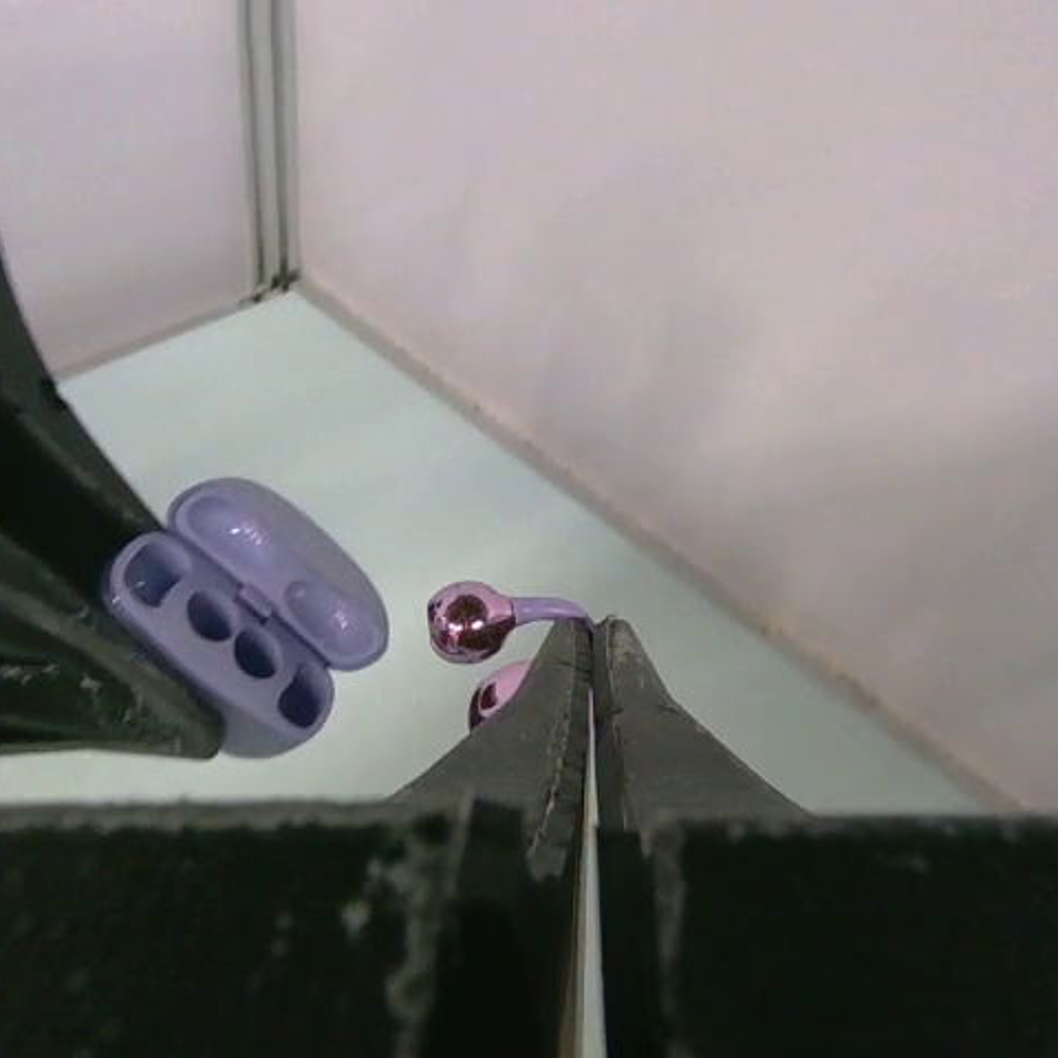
Operator: With only the camera's flash as light, would the lid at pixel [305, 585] receive less flash light than the earbud at pixel [474, 616]?
Robot: yes
Operator: If the camera's view of one object were obstructed by the other after lining them up, which would be doing the obstructing, the earbud at pixel [474, 616] or the lid?
Robot: the earbud
Operator: To slide the lid toward the earbud at pixel [474, 616], which way should I push it, left or right, from the camera's view?
Robot: right
Operator: Which direction, right or left, in the image should the earbud at pixel [474, 616] be carried to place it onto the lid?
Robot: left
Operator: Which way should the wrist camera pan, left or right, to push the purple case at pixel [241, 594] out of the image soonest?
Robot: right
